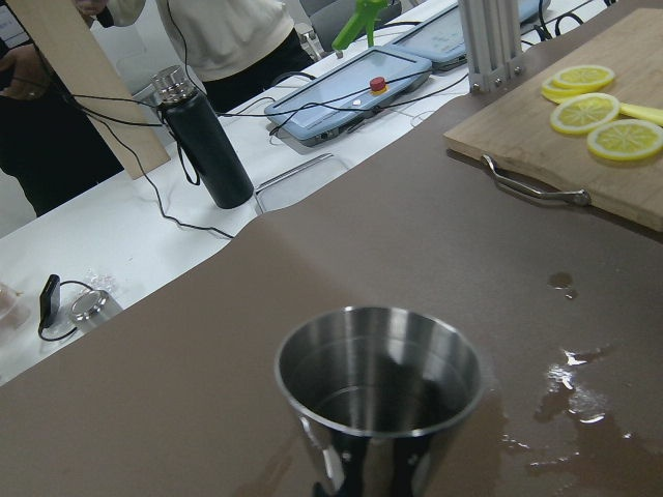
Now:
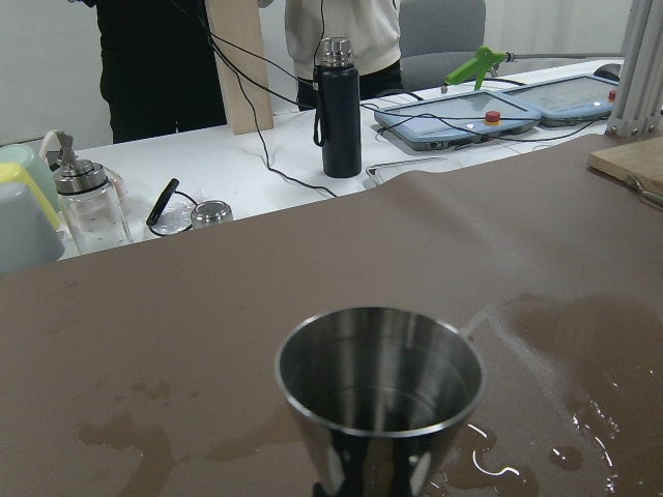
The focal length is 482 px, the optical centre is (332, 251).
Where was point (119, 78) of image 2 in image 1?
[11, 150]
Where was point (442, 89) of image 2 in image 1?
[338, 54]
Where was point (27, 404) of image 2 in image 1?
out of view
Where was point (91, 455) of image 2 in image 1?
out of view
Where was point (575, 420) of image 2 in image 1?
out of view
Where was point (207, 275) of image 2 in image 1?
[43, 429]
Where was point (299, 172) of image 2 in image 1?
[193, 212]
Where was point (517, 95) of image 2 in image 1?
[408, 42]
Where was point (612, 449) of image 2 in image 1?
out of view
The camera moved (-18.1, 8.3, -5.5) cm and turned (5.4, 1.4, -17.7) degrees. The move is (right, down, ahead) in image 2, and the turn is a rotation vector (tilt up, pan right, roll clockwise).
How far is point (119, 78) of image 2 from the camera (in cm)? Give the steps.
In image 1: (11, 150)
Lens distortion: small
Corrected for the turn = (11, 150) rotated by (-5.4, -1.4, 17.7) degrees = (41, 102)
Disparity in x = 41 − 119 = -78 px
Pixels from centre = 41 − 332 = -291 px
Depth = (focal length × move right − pixels from centre × move ahead) ÷ disparity = (482 × (-18.1) − (-291) × (-5.5)) ÷ (-78) = (-8724.2 − 1600.5) ÷ (-78) = -10324.7 ÷ (-78) = 132.4 cm
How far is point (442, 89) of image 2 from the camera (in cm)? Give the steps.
In image 1: (338, 54)
Lens distortion: small
Corrected for the turn = (338, 54) rotated by (-5.4, -1.4, 17.7) degrees = (377, 114)
Disparity in x = 377 − 442 = -65 px
Pixels from centre = 377 − 332 = 45 px
Depth = (focal length × move right − pixels from centre × move ahead) ÷ disparity = (482 × (-18.1) − 45 × (-5.5)) ÷ (-65) = (-8724.2 − (-247.5)) ÷ (-65) = -8476.7 ÷ (-65) = 130.4 cm
